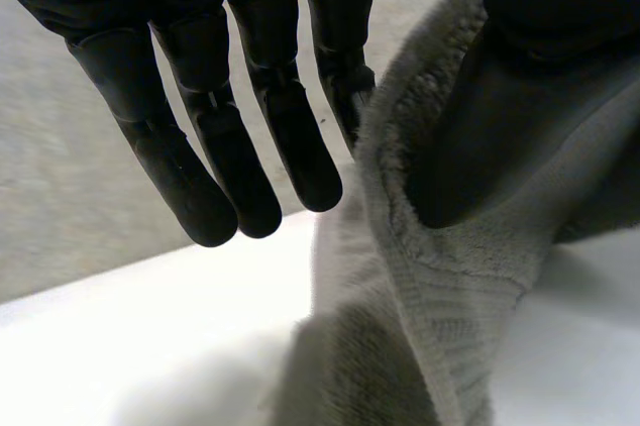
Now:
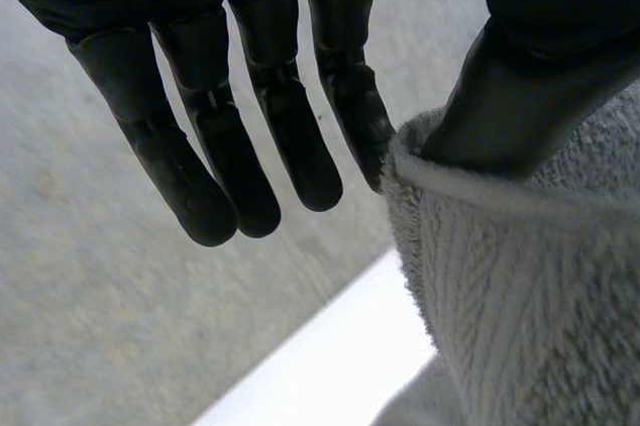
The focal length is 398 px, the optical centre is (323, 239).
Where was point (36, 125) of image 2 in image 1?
out of view
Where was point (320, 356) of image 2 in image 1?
[92, 303]
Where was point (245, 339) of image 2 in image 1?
[33, 256]
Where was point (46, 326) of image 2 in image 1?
out of view
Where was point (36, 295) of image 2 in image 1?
out of view
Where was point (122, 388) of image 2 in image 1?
out of view
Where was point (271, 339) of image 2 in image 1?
[70, 268]
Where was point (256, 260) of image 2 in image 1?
[87, 168]
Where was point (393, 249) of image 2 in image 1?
hidden
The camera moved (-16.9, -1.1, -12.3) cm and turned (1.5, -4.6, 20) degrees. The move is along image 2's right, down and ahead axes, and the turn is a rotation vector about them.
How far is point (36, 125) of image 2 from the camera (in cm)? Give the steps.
In image 1: out of view, so can't triangulate
Estimated depth ≈ 54.9 cm
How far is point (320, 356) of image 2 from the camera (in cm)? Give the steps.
In image 1: (92, 303)
Lens distortion: small
Without the rotation = (92, 303) rotated by (-1.5, 4.6, -20) degrees = (167, 378)
Disparity in x = 167 − 320 = -153 px
Pixels from centre = 167 − 323 = -156 px
Depth = (focal length × move right − pixels from centre × move ahead) / disparity = (398 × (-16.9) − (-156) × (-12.3)) / (-153) = (-6726.2 − 1918.8) / (-153) = -8645 / (-153) = 56.5 cm
